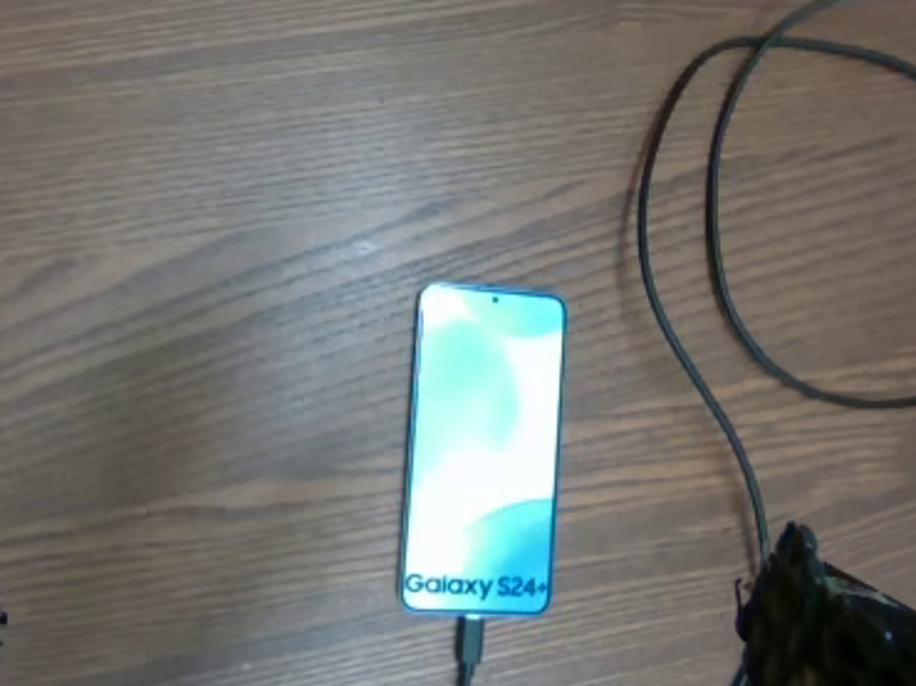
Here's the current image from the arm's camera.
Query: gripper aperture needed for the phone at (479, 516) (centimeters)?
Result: 7.4 cm.
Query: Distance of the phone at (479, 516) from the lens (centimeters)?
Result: 39.1 cm.
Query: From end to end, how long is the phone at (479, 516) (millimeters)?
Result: 158 mm.
